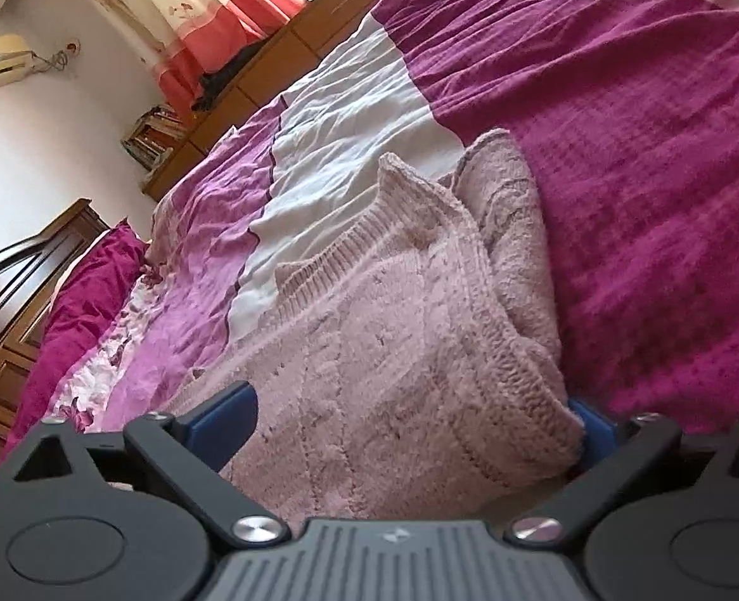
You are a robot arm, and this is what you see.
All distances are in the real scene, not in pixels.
- Could you work out the distance between the spot at <224, 209> and the spot at <408, 23>? Roughly is fine.
- 46 cm.
- At what distance from the camera does the spot at <181, 131> appear? Roughly is fine.
- 238 cm.
- Compute the depth of the spot at <408, 23> in camera coordinates. Roughly is fine.
- 69 cm.
- Work out how far the spot at <106, 316> is from the camera's viewpoint. Roughly is fine.
- 111 cm.
